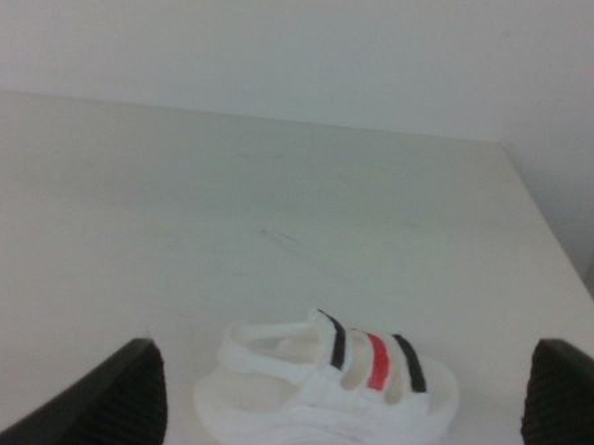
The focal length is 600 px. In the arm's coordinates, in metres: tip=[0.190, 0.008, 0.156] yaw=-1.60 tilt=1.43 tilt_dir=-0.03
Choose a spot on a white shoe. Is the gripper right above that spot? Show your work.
White shoe: pixel (327, 388)
Spot straight below the gripper: below the image
Gap right in the image ≈ 0.008 m
Gap up in the image ≈ 0.143 m
Image right, in the arm's axes = (cos(yaw), sin(yaw)) = (cos(-1.60), sin(-1.60)) = (-0.029, -1.000)
Image up, in the arm's axes = (-sin(yaw), cos(yaw)) = (1.000, -0.029)
Move = gap right · image right + gap up · image up = 0.008 · (-0.029, -1.000) + 0.143 · (1.000, -0.029) = (0.143, -0.012) m
New position = tip + move = (0.190, 0.008) + (0.143, -0.012) = (0.333, -0.004) m
Distance to move = √(0.143² + (-0.012)²) = 0.144 m
Lined up (within 0.02 m)? 0.144 ≥ 0.02, so no
